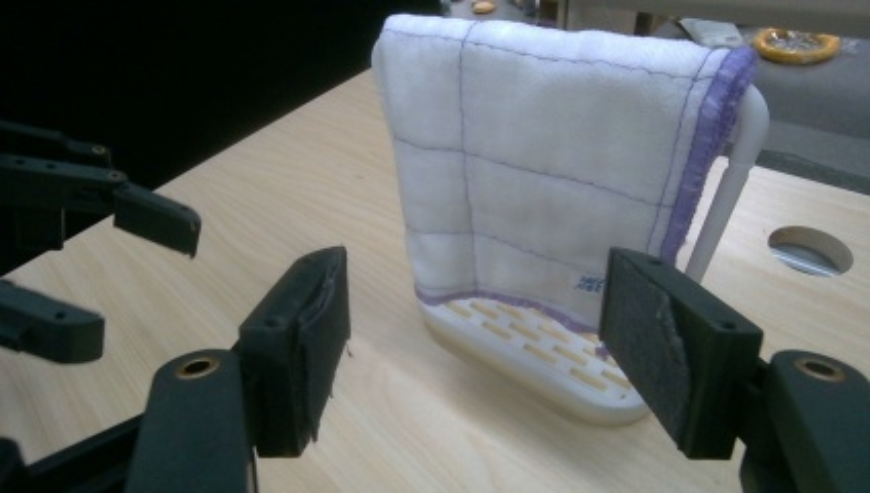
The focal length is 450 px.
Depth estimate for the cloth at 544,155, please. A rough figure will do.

17 cm

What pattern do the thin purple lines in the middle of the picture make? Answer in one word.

Grid

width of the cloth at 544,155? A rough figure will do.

13 cm

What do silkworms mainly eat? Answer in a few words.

Mulberry leaves

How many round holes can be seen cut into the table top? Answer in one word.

One

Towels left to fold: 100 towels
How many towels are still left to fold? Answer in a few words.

100 towels

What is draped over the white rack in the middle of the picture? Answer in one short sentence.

It is a white cloth with a purple edge.

